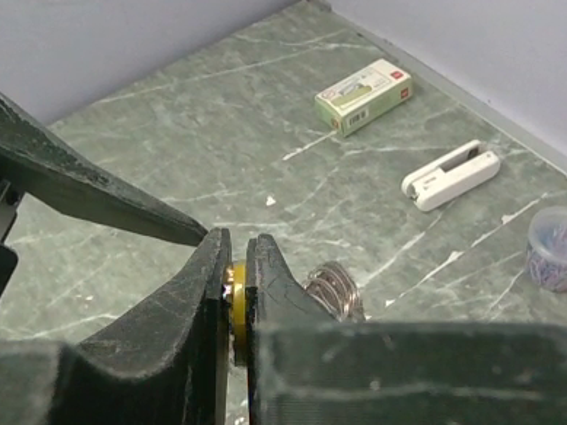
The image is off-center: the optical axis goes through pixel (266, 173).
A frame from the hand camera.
[request] Assuming the axes x right, y up, z backward, what is the location of the white clip in cm relative to the camera?
[reply] (21.3, 0.7, -60.7)
